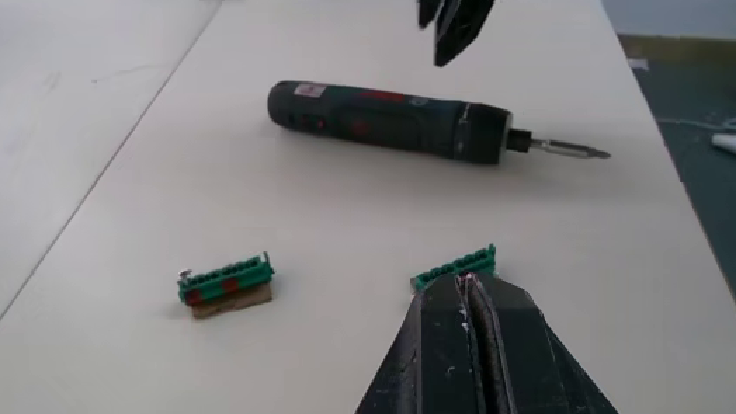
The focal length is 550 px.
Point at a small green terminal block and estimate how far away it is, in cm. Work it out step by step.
Pixel: (200, 288)
Endpoints: (178, 293), (271, 267)
Apparent size = sqrt((271 - 178)^2 + (293 - 267)^2) = 97 px
True size: about 4.7 cm
Depth = focal length * true size / apparent size = 550 * 4.7 / 97 = 26.6 cm
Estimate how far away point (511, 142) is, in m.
0.363
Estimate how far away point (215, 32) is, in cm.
50.7
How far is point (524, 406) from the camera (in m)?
0.062
